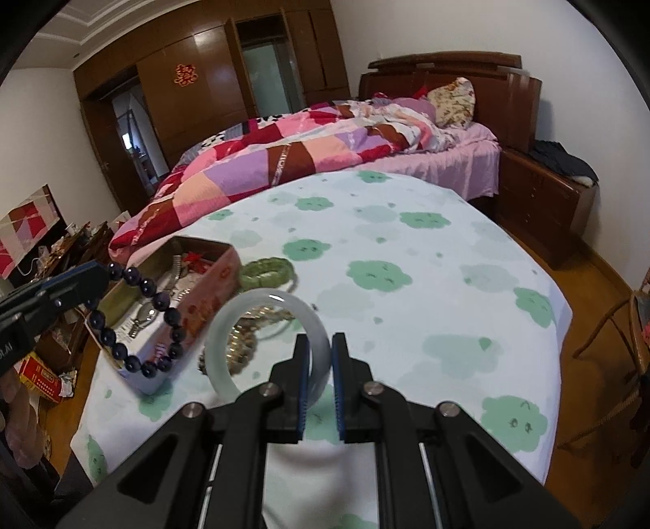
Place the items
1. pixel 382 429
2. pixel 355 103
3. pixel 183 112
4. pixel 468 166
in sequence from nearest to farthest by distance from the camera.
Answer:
1. pixel 382 429
2. pixel 468 166
3. pixel 355 103
4. pixel 183 112

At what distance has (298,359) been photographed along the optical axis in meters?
0.098

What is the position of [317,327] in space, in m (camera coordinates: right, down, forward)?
(0.000, 0.024, 0.117)

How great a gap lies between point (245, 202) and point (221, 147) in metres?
0.803

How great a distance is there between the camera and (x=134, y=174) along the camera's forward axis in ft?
9.681

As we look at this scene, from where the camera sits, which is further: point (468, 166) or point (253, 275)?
point (468, 166)

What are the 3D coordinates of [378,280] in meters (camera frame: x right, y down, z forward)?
(0.064, 0.003, 0.255)

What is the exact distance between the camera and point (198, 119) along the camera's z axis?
2.414 meters

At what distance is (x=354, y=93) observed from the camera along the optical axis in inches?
106.17

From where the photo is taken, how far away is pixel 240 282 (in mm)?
271

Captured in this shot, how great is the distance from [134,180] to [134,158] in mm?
497

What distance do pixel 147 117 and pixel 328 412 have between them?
4979 millimetres

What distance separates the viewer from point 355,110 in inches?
50.33

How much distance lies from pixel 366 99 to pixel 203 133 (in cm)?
203.0

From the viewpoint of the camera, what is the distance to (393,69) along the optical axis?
5.288 ft

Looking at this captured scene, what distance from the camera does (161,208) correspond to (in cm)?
82.2

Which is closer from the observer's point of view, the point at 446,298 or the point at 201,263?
the point at 446,298

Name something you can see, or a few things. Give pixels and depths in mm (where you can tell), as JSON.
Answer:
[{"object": "wooden bedside cabinet", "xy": [540, 204]}, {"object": "floral pillow", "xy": [453, 102], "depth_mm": 1037}, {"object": "red paper ornament", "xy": [184, 74]}, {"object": "tall brown wooden wardrobe", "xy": [211, 94], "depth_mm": 2266}, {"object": "dark wooden bed", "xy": [504, 101]}]
